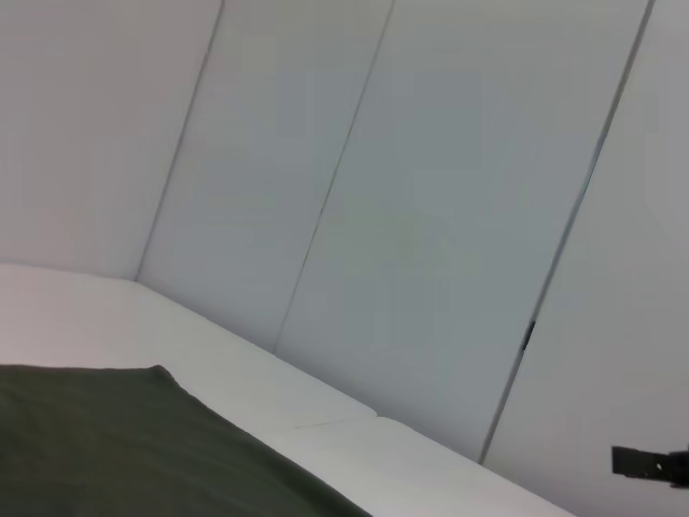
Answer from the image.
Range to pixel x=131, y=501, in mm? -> 469
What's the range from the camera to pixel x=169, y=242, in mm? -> 1235
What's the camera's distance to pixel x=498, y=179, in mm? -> 943
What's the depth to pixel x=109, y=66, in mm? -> 1071
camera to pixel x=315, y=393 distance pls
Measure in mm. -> 934
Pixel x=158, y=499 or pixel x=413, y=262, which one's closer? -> pixel x=158, y=499
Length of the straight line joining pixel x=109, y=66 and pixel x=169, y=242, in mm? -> 330
